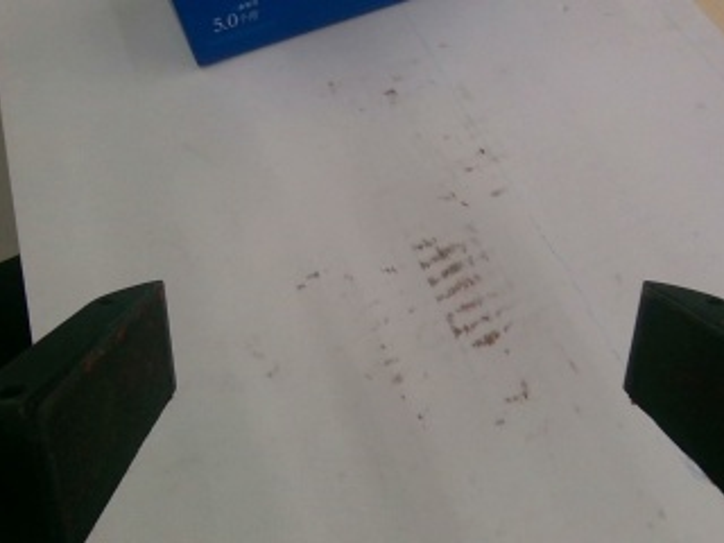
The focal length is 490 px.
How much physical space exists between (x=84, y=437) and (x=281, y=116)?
0.299m

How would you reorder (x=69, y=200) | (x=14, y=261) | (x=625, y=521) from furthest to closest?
(x=14, y=261)
(x=69, y=200)
(x=625, y=521)

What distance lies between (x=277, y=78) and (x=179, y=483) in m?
0.267

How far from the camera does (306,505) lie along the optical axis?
244 mm

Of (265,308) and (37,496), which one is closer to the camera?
(37,496)

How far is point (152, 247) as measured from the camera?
298mm

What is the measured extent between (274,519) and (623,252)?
246 millimetres

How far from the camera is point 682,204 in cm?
30.9

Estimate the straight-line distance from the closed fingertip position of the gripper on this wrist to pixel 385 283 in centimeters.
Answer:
17.6

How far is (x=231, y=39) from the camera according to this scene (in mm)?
340

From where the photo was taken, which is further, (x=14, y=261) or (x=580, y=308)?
(x=14, y=261)

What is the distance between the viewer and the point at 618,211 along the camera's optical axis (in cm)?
30.7

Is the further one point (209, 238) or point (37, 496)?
point (209, 238)

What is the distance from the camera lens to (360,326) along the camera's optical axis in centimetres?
27.9

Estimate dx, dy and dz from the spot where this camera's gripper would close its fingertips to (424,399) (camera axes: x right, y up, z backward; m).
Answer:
(0.027, -0.062, -0.151)

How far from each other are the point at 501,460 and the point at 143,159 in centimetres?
28.4

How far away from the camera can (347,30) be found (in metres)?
0.365

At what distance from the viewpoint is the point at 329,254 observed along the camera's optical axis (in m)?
0.296

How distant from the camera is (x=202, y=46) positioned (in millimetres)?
333

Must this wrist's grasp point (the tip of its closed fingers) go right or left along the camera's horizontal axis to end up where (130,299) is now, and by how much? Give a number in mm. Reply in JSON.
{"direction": "left", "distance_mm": 47}

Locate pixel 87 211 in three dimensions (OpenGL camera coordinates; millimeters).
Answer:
(-175, 38, -308)

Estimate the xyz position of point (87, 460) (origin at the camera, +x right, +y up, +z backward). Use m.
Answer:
(-0.037, -0.026, -0.066)

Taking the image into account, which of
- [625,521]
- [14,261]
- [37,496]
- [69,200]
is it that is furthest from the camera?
[14,261]

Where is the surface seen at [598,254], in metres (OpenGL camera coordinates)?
(0.141, 0.010, -0.296)

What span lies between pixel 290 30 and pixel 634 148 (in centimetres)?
25.1

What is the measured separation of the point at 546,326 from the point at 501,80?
7.05 inches

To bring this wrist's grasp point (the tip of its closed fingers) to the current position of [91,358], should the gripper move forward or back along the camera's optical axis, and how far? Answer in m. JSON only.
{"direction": "back", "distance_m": 0.045}
